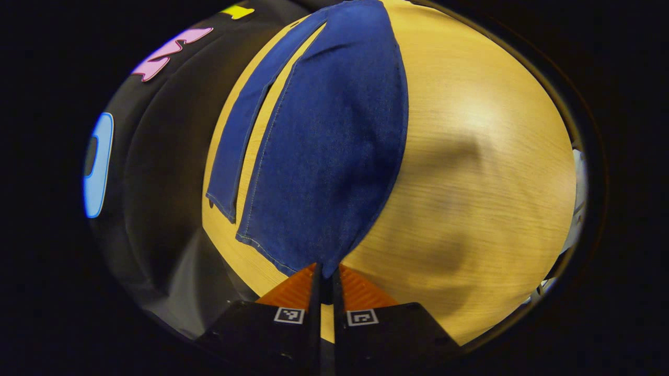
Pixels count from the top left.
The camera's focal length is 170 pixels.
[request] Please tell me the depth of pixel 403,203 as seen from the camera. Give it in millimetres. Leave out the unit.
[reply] 105
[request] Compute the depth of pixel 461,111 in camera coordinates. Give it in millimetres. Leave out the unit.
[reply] 79
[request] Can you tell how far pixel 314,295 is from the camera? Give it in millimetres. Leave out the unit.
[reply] 80
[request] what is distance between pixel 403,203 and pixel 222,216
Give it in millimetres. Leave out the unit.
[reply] 357
